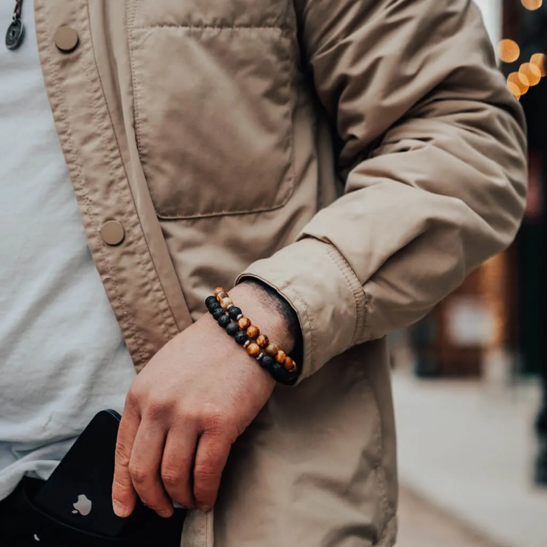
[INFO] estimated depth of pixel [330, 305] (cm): 66.0
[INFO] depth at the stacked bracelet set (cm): 64.1
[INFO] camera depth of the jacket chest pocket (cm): 71.0
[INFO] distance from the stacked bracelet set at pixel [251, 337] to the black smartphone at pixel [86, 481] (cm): 14.9
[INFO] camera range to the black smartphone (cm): 68.8
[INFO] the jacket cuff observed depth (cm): 65.6
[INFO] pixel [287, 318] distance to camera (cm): 65.6
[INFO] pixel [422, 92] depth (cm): 72.3
